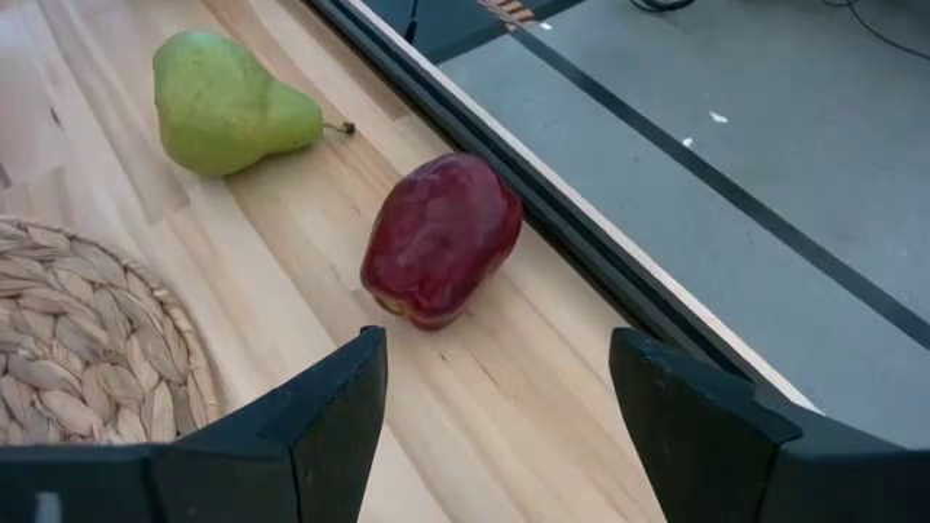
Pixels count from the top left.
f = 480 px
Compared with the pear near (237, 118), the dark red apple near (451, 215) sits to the right in the photo.
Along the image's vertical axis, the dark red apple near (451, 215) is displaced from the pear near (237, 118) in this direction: down.
